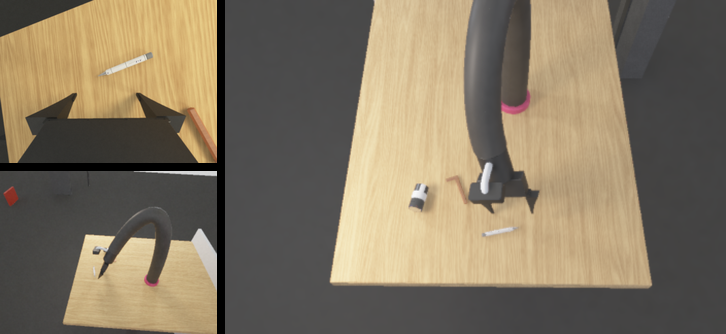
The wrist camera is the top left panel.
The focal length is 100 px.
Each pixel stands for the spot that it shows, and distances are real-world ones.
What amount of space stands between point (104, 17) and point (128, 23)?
42 mm

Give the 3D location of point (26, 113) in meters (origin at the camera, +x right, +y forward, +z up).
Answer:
(-0.189, 0.236, -0.073)

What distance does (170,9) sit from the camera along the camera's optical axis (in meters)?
0.139

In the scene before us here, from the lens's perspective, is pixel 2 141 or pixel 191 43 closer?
pixel 191 43

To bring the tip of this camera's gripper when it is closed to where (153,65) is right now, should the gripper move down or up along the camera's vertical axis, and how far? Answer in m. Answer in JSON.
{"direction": "up", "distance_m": 0.042}

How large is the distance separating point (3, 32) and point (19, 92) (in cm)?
182.5

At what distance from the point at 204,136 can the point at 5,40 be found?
1.384ft

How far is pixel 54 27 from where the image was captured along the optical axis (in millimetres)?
200

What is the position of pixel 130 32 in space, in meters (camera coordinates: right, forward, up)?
(0.035, 0.156, 0.076)

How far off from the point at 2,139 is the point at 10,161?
3.814ft

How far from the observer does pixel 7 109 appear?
25.7cm

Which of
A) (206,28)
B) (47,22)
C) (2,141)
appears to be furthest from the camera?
(2,141)

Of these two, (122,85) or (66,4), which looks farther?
(66,4)

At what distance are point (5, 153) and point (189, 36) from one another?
2.416 metres

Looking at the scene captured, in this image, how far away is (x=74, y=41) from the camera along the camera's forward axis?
0.187 metres

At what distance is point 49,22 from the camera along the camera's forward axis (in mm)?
203

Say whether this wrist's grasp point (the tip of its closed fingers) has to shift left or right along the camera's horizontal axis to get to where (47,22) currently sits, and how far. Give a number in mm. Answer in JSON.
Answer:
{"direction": "left", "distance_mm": 118}

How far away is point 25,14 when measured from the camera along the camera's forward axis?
1.251 meters

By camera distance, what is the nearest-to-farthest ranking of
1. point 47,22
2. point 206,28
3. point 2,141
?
point 206,28
point 47,22
point 2,141

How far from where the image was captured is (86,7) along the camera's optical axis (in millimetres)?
177

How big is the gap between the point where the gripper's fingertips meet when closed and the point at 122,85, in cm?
3.0

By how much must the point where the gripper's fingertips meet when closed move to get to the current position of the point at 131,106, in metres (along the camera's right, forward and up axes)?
(0.039, 0.007, -0.021)

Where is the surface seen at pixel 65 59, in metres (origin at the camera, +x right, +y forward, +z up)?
(-0.083, 0.196, 0.042)

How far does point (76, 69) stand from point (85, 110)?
0.076 m

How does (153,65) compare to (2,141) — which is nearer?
(153,65)

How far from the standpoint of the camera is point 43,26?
208 millimetres

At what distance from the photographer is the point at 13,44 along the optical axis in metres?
0.238
